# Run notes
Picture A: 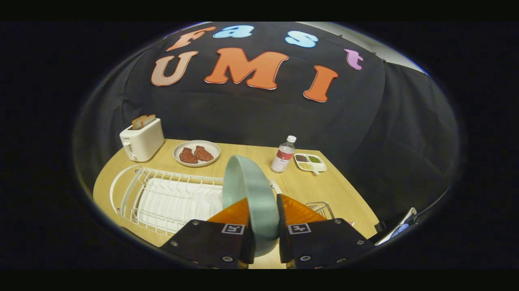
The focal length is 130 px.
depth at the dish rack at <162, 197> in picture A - 27.5 centimetres
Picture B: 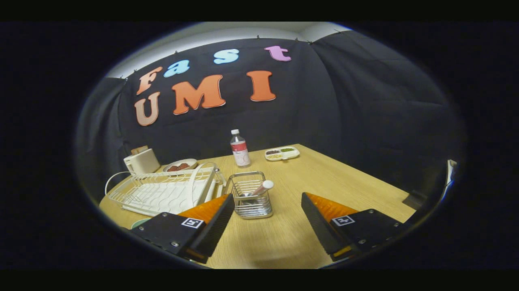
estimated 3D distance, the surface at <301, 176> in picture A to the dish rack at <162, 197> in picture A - 50.8 centimetres
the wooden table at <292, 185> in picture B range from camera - 35.6 centimetres
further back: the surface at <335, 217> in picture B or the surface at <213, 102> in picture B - the surface at <213, 102> in picture B
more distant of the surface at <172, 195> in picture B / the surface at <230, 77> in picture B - the surface at <230, 77> in picture B
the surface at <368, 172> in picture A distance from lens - 73.8 centimetres
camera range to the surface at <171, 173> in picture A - 30.6 centimetres
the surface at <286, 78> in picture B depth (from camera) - 70.5 centimetres
